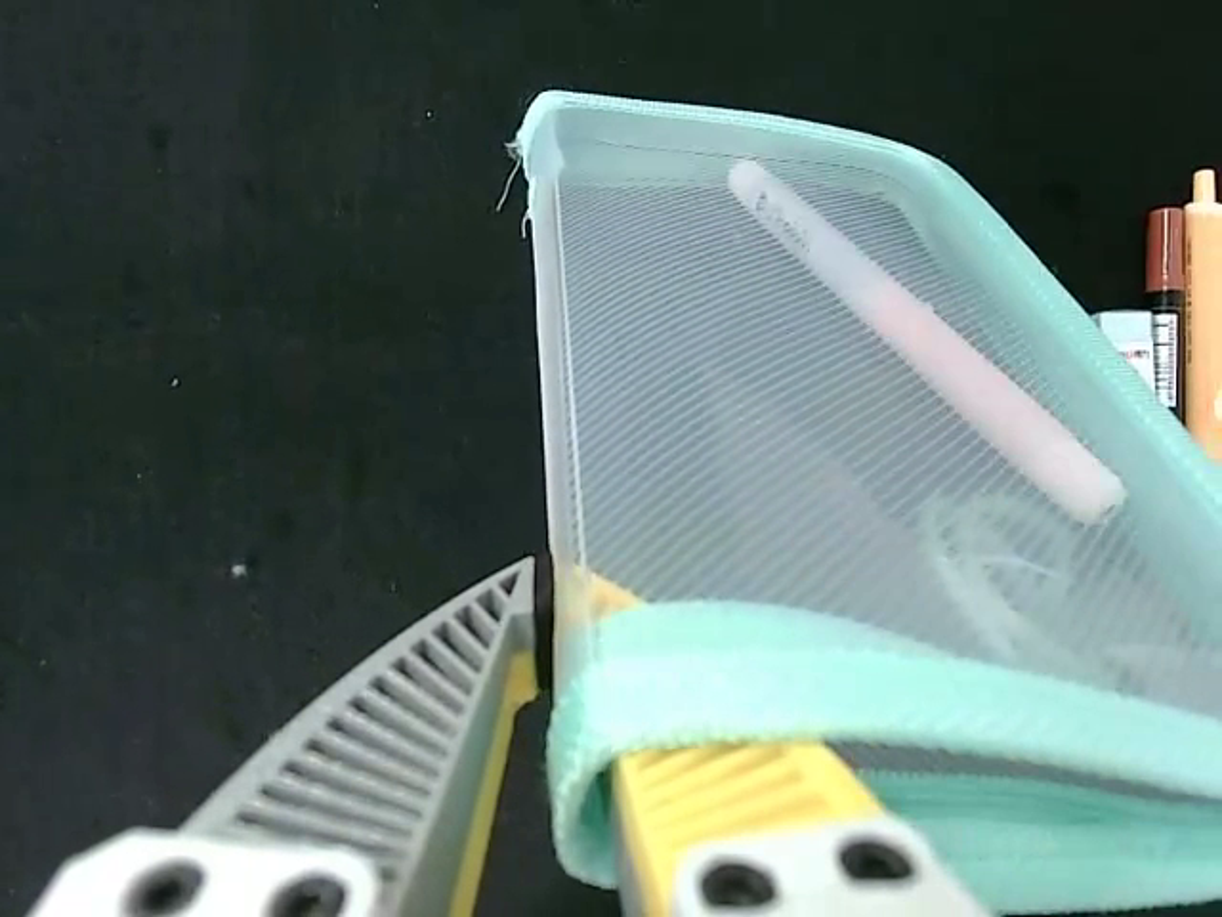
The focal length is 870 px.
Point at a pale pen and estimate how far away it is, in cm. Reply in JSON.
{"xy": [915, 346], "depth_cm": 20.4}
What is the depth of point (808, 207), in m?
0.227
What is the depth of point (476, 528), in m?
0.265
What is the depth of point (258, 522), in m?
0.263
